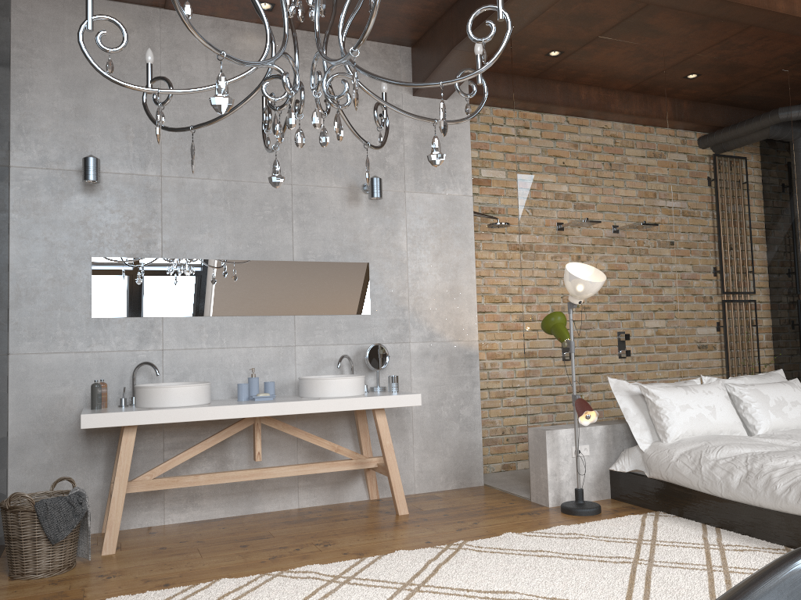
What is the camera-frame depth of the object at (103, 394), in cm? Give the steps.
Edge pixels: (103, 380), (104, 408)
Physical span across the view ≈ 17.2 cm
Apparent span = √((104 − 103)² + (408 − 380)²) = 28 px
Focal length ≈ 690 px
Distance = focal length × physical span / apparent span = 690 × 17.2 / 28 = 423.9 cm
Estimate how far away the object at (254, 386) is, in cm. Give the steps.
Edge pixels: (253, 367), (254, 399)
Physical span across the view ≈ 20.7 cm
Apparent span = √((254 − 253)² + (399 − 367)²) = 32 px
Distance = focal length × physical span / apparent span = 690 × 20.7 / 32 = 446.3 cm
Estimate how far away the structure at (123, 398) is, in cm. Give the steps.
Edge pixels: (154, 363), (118, 406)
Physical span across the view ≈ 34.1 cm
Apparent span = √((154 − 118)² + (406 − 363)²) = 56 px
Distance = focal length × physical span / apparent span = 690 × 34.1 / 56 = 420.2 cm
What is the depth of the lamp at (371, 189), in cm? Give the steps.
Edge pixels: (372, 176), (372, 199)
Physical span across the view ≈ 16.5 cm
Apparent span = 199 − 176 = 23 px
Distance = focal length × physical span / apparent span = 690 × 16.5 / 23 = 495.0 cm
